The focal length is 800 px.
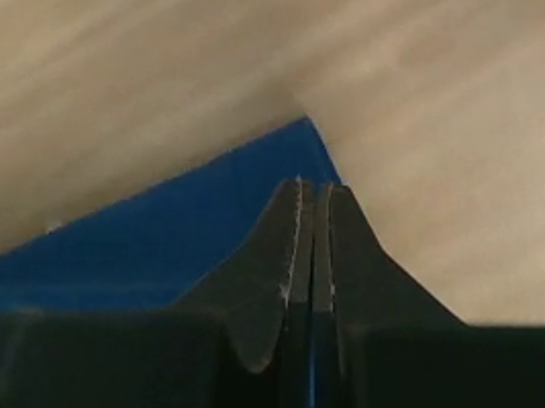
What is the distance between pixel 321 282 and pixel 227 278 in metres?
0.011

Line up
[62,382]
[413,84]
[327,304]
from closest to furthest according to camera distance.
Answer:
[62,382] → [327,304] → [413,84]

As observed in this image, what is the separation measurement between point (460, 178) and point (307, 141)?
0.125ft

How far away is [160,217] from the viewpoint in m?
0.203

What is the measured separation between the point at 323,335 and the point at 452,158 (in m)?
0.118

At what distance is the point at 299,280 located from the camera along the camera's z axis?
98 millimetres

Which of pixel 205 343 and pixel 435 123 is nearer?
pixel 205 343

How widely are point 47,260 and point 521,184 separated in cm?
12.0

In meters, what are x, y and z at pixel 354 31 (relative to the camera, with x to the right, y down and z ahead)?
(0.020, -0.041, 0.188)

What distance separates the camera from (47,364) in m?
0.035

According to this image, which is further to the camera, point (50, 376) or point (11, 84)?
point (11, 84)

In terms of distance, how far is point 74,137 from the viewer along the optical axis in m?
0.203

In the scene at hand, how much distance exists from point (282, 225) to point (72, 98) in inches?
3.97

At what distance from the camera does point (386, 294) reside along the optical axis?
92 mm

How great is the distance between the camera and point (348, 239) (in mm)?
112

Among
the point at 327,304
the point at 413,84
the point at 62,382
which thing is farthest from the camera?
the point at 413,84

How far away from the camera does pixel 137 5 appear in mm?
194

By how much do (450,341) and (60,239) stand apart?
0.602 feet

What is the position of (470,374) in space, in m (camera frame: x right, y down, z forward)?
(0.008, 0.007, 0.034)

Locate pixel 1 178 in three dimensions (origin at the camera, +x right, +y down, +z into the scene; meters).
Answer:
(-0.068, -0.007, 0.207)

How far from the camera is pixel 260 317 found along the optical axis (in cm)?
8.6

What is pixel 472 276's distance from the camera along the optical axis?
195mm

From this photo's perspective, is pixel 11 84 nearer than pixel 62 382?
No
